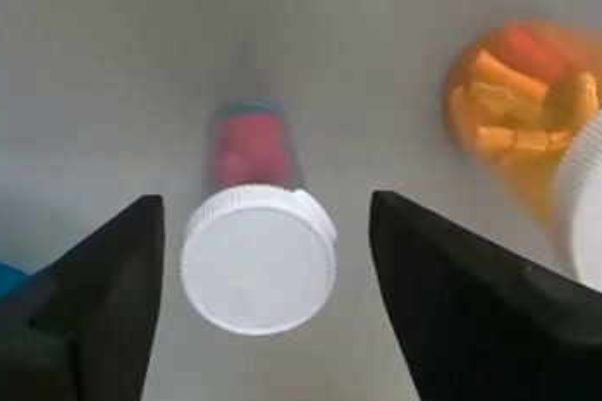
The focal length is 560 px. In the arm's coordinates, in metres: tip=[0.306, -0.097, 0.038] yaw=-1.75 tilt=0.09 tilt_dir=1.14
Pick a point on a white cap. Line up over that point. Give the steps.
White cap: at (257, 269)
Where the gripper would land: (279, 222)
Gap right in the image ≈ -0.004 m
Gap up in the image ≈ -0.003 m
Image right, in the arm's axes = (cos(yaw), sin(yaw)) = (cos(-1.75), sin(-1.75)) = (-0.178, -0.984)
Image up, in the arm's axes = (-sin(yaw), cos(yaw)) = (0.984, -0.178)
Move = gap right × image right + gap up × image up = -0.004 × (-0.178, -0.984) + (-0.003) × (0.984, -0.178) = (-0.002, 0.004) m
Goal = tip + move = (0.306, -0.097) + (-0.002, 0.004) = (0.304, -0.093) m
Length of the move = √((-0.002)² + 0.004²) = 0.004 m
Lined up to begin with (within 0.02 m)? 0.004 < 0.02, so yes
